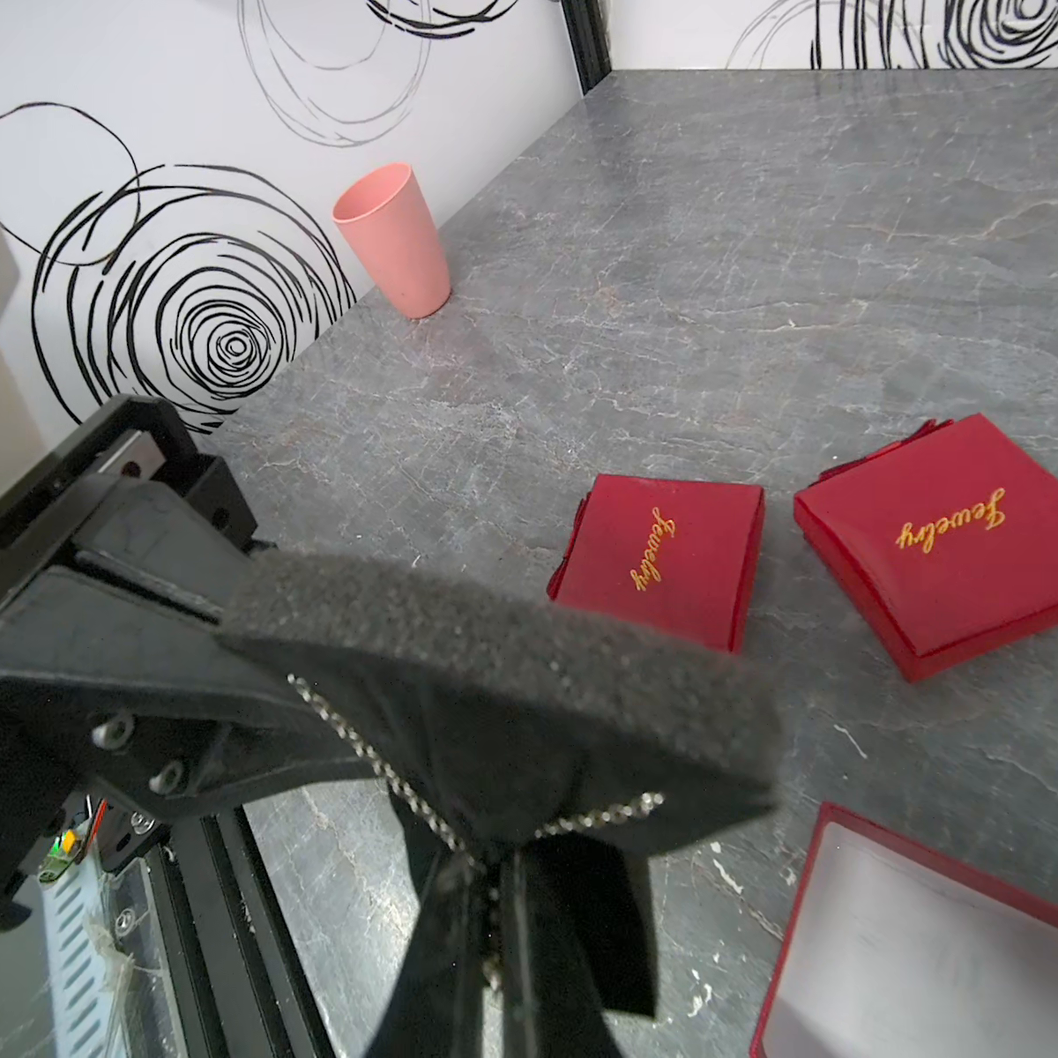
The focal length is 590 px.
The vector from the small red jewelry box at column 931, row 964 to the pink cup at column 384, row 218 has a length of twenty inches.
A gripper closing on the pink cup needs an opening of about three inches.
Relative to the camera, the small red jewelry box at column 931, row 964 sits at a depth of eight inches.
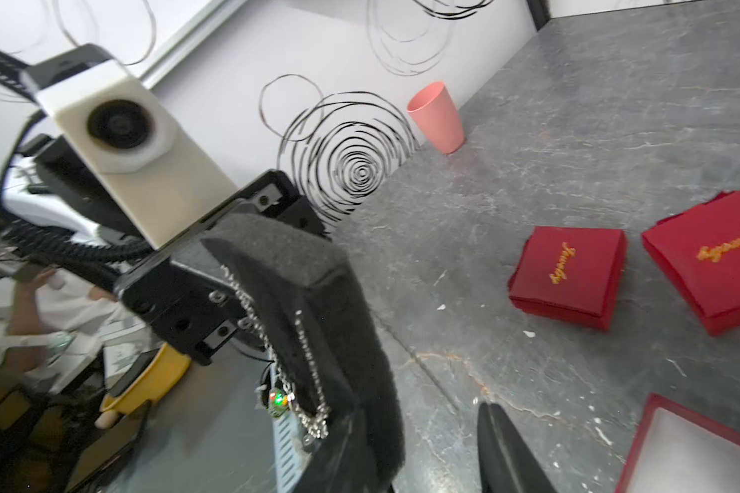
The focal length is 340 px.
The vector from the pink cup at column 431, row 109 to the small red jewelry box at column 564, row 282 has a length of fourteen inches.
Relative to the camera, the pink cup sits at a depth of twenty-two inches.
